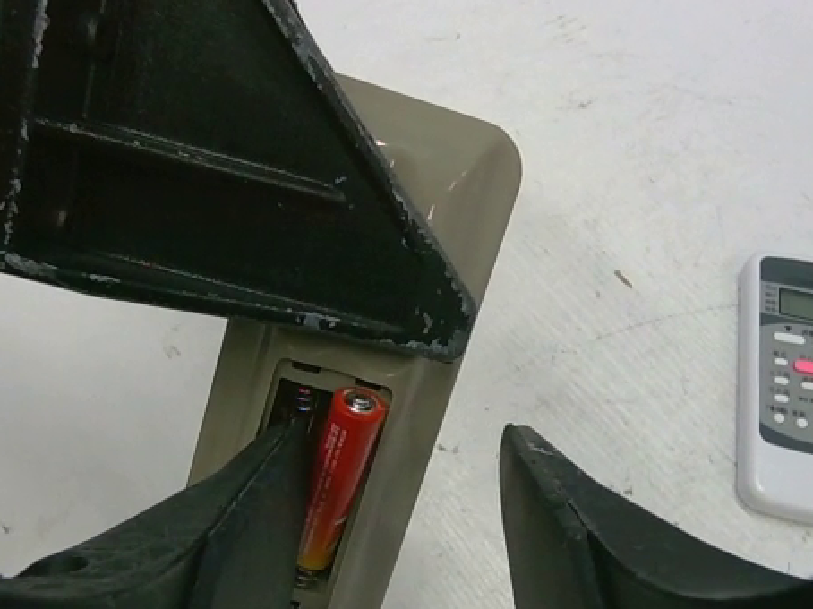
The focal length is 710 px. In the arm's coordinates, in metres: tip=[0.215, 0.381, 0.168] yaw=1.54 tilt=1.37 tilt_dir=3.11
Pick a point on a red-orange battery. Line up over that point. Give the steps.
Red-orange battery: pixel (337, 477)
Spot straight below the gripper: (403, 441)
Error right in the picture ~ -0.014 m
Error up in the picture ~ -0.009 m
Picture right, in the arm's axes = (cos(yaw), sin(yaw)) = (cos(1.54), sin(1.54)) = (0.031, 1.000)
Picture up, in the arm's axes = (-sin(yaw), cos(yaw)) = (-1.000, 0.031)
Move = error right * picture right + error up * picture up = -0.014 * (0.031, 1.000) + (-0.009) * (-1.000, 0.031) = (0.009, -0.014) m
New position = tip + move = (0.215, 0.381) + (0.009, -0.014) = (0.224, 0.367) m
Distance to move = sqrt(0.009**2 + (-0.014)**2) = 0.017 m
Lined up before the move (within 0.02 m)? 0.017 < 0.02, so yes
